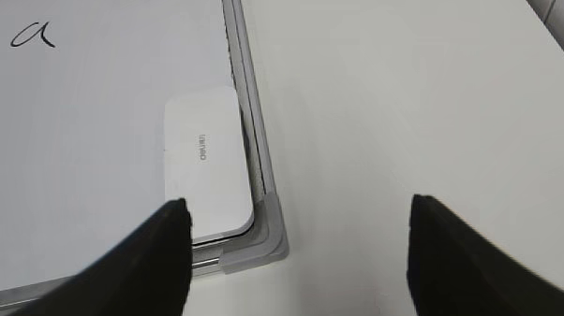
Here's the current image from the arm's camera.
how far is the eraser at (204,161) away from the gripper tips
Roughly is fine. Tell me briefly.
Answer: Looks like 25 cm.
